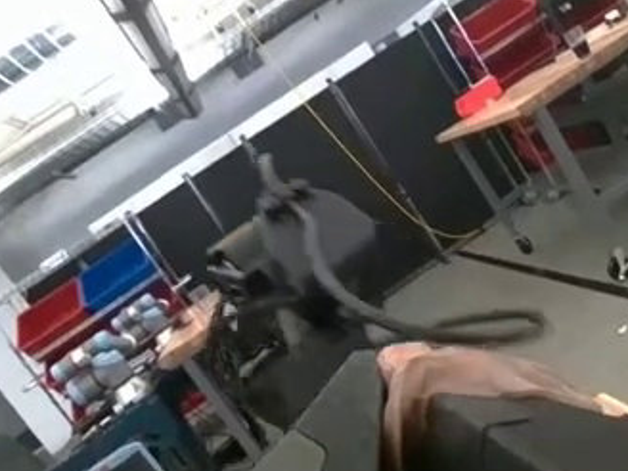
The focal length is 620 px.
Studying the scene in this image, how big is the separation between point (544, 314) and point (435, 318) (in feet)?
3.289

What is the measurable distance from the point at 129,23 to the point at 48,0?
1.254 m

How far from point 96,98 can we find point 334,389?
16.455 ft

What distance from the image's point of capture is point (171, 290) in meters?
4.338

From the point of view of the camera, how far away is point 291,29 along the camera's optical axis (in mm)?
5164

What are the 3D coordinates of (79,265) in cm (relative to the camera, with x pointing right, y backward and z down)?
(-178.9, -470.6, 23.1)

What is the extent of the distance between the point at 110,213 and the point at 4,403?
1657 millimetres

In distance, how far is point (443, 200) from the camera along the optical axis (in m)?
5.041

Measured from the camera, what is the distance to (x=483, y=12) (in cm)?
462.6

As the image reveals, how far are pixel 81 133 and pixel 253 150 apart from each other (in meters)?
1.318

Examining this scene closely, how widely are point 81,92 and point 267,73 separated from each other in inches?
57.51

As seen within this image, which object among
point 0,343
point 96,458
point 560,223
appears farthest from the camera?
point 0,343

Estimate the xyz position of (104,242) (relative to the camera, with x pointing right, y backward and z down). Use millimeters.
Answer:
(-1611, -4753, 57)

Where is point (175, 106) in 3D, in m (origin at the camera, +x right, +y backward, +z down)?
(-1.126, -5.071, -1.041)

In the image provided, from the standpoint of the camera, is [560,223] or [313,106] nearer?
[560,223]

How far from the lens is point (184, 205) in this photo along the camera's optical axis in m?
4.825

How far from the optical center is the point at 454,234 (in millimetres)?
5068

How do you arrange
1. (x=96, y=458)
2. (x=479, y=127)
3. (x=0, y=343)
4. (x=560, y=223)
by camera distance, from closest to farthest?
(x=96, y=458) → (x=479, y=127) → (x=560, y=223) → (x=0, y=343)

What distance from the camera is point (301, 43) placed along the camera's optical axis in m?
5.177

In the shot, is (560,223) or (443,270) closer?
(560,223)

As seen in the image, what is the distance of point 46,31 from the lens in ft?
13.017

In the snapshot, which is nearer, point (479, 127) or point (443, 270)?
point (479, 127)

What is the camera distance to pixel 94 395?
8.369ft
